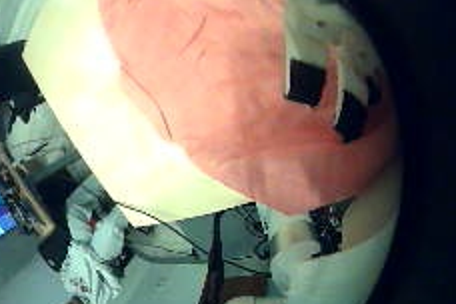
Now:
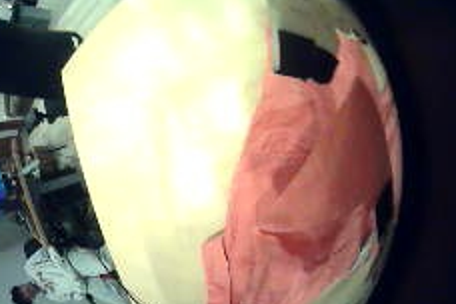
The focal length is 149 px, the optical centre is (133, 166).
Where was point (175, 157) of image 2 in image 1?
[91, 48]
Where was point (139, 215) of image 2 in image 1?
[89, 102]
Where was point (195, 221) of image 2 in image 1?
[115, 74]
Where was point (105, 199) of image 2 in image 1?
[69, 113]
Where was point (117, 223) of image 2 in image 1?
[82, 125]
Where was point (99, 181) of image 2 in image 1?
[62, 103]
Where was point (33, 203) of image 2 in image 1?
[30, 191]
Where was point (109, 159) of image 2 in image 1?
[62, 81]
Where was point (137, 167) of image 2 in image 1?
[77, 70]
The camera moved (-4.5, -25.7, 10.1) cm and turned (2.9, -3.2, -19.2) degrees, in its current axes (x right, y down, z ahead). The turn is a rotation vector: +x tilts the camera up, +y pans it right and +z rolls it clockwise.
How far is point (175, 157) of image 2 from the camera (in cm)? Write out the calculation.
Match in image 1: (91, 48)
Lens distortion: too large to triangulate
Depth ≈ 19.5 cm
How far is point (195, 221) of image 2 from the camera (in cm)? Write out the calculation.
Match in image 1: (115, 74)
Lens distortion: too large to triangulate
Depth ≈ 19.4 cm
